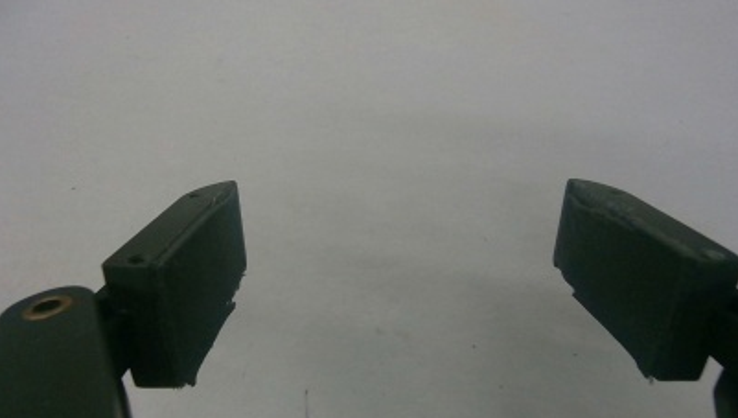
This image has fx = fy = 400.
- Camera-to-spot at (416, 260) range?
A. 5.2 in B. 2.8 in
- A.
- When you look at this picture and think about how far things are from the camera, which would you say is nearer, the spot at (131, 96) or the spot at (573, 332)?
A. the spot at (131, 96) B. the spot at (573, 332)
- B.
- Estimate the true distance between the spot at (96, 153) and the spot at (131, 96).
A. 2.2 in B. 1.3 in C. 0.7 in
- B.
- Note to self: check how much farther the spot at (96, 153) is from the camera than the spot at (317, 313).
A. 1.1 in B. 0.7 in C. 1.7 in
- C.
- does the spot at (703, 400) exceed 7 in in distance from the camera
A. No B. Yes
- A.
